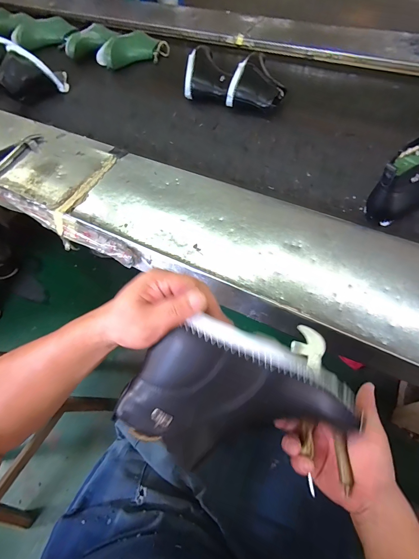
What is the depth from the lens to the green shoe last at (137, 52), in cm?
105.4
